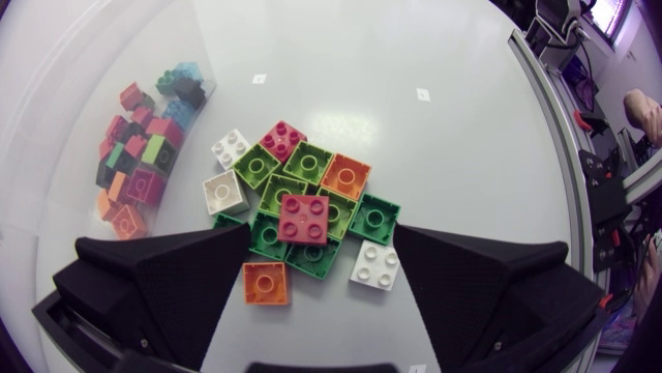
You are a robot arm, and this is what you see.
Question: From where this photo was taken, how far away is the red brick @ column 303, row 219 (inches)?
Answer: 5.8 in.

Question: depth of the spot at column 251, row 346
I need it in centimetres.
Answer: 14.6 cm.

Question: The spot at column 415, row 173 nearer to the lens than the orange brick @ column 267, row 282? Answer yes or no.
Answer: No.

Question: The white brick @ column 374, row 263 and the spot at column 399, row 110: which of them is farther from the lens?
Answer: The spot at column 399, row 110.

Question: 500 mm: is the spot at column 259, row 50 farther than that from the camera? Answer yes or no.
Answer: No.

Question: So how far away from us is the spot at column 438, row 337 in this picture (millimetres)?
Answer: 61 mm.

